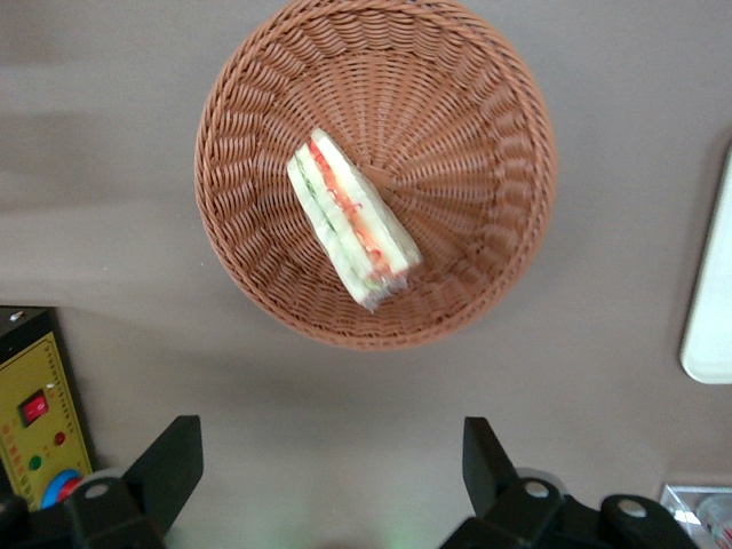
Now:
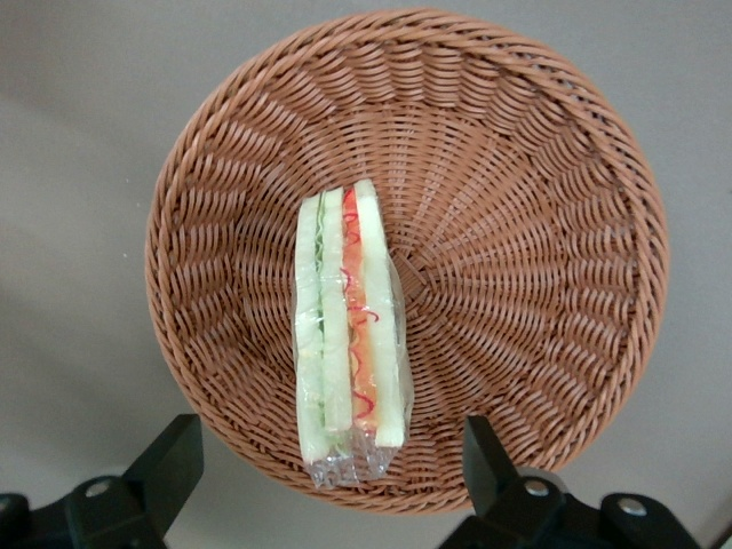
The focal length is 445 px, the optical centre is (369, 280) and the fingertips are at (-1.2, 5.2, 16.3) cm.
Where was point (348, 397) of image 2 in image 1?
[364, 255]
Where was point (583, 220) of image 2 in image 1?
[495, 109]
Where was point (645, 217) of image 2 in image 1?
[530, 103]
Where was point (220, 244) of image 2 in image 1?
[253, 222]
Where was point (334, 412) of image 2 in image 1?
[360, 267]
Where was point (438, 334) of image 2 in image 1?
[412, 218]
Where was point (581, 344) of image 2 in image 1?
[512, 203]
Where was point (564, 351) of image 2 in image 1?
[502, 213]
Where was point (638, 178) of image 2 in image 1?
[519, 74]
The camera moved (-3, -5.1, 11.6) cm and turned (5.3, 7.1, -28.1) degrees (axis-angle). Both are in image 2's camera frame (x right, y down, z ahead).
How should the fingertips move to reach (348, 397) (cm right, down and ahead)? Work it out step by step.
Match in image 1: (364, 255)
Lens distortion: small
Without the rotation = (364, 255) rotated by (-5.3, -7.1, 28.1) degrees = (313, 282)
Shift in y = 282 - 397 = -115 px
Pixels from centre = 282 - 280 = 2 px
Depth = (focal length · move down - pixels from centre · move ahead) / shift = (445 · (-5.1) - 2 · 11.6) / (-115) = (-2269.5 - 23.2) / (-115) = -2292.7 / (-115) = 19.9 cm
Right of the camera = (x - centre x) · depth / focal length = (348 - 369) · 19.9 / 445 = -0.9 cm
Down from the camera = (y - centre y) · depth / focal length = (397 - 280) · 19.9 / 445 = 5.2 cm
From the fingertips = (right, down, depth) - fingertips = (-0.9, 5.2, 19.9) - (-1.2, 5.2, 16.3) = (0.3, 0.0, 3.6) cm
Would the fingertips close on that exact spot? no
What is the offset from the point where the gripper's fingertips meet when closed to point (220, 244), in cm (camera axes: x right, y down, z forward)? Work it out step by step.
Match in image 1: (253, 222)
Lens distortion: small
Without the rotation = (253, 222) rotated by (-5.3, -7.1, 28.1) degrees = (229, 198)
Shift in y = 198 - 244 = -46 px
Pixels from centre = 198 - 280 = -82 px
Depth = (focal length · move down - pixels from centre · move ahead) / shift = (445 · (-5.1) - (-82) · 11.6) / (-46) = (-2269.5 - (-951.2)) / (-46) = -1318.3 / (-46) = 28.7 cm
Right of the camera = (x - centre x) · depth / focal length = (220 - 369) · 28.7 / 445 = -9.6 cm
Down from the camera = (y - centre y) · depth / focal length = (244 - 280) · 28.7 / 445 = -2.3 cm
From the fingertips = (right, down, depth) - fingertips = (-9.6, -2.3, 28.7) - (-1.2, 5.2, 16.3) = (-8.4, -7.5, 12.4) cm
Would the fingertips close on that exact spot? no
